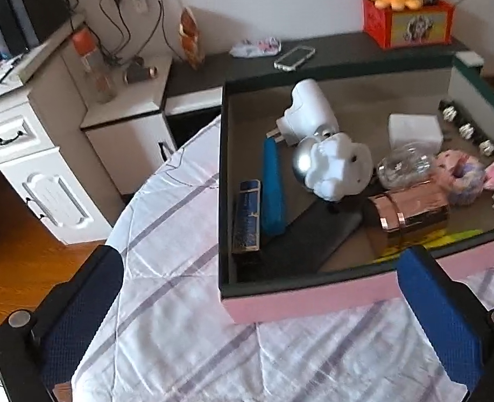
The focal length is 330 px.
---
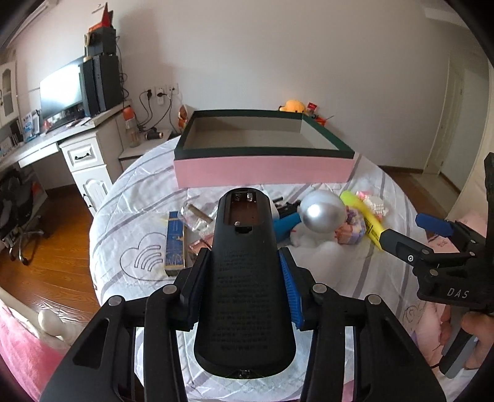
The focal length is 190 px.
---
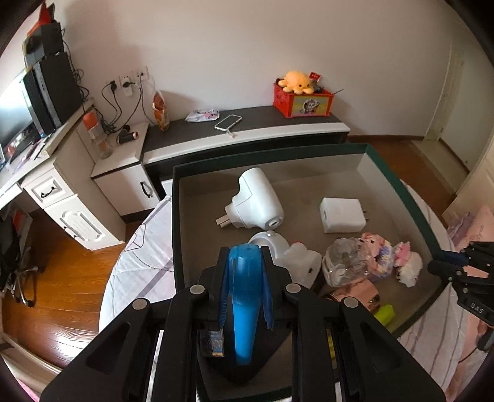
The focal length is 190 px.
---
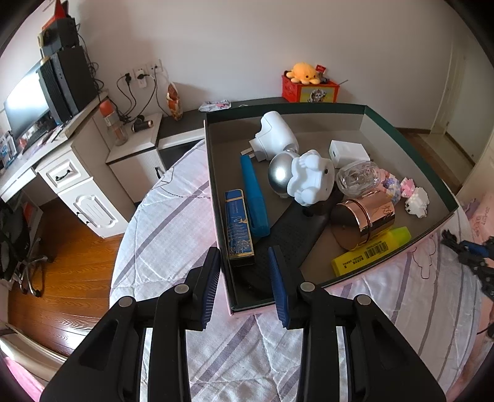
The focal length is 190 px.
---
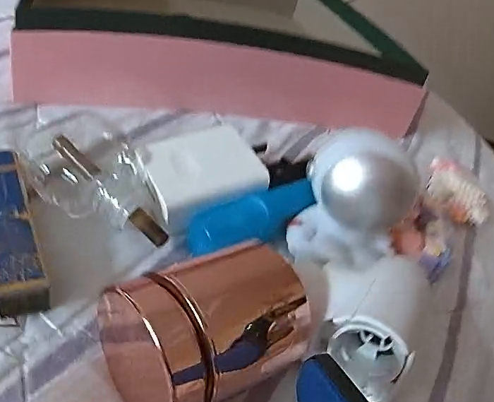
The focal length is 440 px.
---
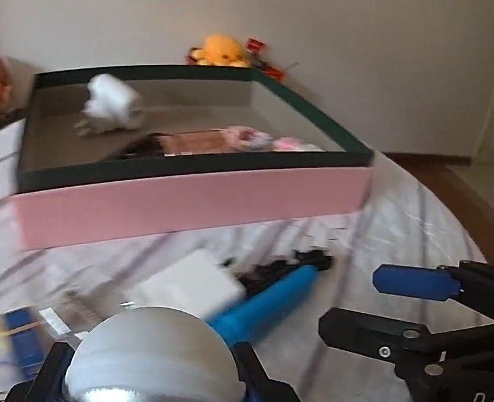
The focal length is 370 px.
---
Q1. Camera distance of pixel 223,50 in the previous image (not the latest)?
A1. approximately 243mm

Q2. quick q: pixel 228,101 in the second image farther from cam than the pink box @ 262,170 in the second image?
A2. yes

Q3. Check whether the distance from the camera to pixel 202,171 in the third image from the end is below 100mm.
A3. no

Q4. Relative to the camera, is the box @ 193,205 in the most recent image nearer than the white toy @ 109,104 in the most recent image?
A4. yes

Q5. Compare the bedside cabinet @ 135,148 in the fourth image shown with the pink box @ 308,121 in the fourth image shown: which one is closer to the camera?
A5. the pink box

